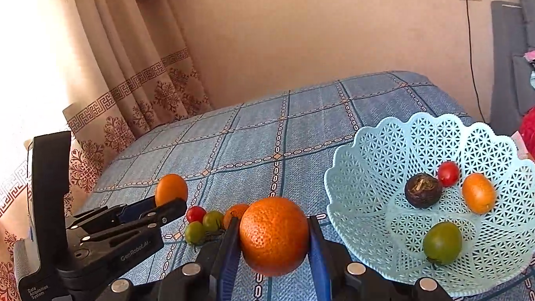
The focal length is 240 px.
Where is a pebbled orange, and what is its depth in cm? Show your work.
Position in the image: (274, 227)
Endpoints: (239, 238), (309, 234)
Size in the image = sqrt((309 - 239)^2 + (238 - 234)^2) = 70 px
Actual size ≈ 3.1 cm
Distance from the camera = focal length * actual size / size in the image = 240 * 3.1 / 70 = 10.6 cm
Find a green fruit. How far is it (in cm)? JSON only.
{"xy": [442, 241], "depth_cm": 14.5}
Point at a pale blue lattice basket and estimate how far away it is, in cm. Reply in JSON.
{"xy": [370, 213], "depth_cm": 21.6}
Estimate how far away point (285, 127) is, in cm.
43.4
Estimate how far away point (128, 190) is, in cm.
42.2
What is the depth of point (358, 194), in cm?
22.6
